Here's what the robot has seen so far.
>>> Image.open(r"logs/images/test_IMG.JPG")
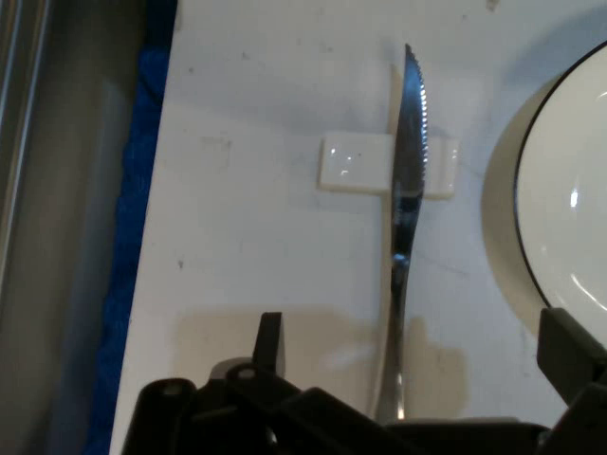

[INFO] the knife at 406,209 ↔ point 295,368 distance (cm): 11.0
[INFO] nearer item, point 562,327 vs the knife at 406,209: point 562,327
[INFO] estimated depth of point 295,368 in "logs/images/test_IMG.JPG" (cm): 32.8
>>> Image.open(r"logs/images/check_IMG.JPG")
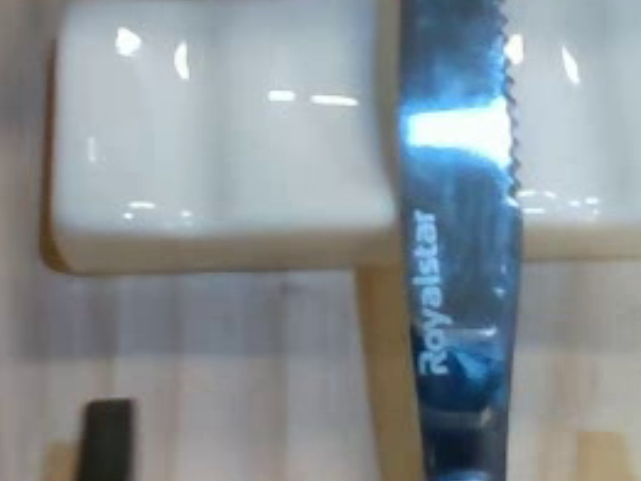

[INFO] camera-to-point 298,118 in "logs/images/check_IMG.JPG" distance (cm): 22.9
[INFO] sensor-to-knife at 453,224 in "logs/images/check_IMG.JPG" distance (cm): 22.8
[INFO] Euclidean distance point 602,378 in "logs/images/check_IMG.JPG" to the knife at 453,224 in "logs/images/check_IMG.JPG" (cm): 3.9
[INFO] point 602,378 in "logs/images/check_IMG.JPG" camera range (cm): 24.5
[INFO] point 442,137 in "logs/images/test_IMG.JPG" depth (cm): 30.7
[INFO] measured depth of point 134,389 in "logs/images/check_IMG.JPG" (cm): 24.1
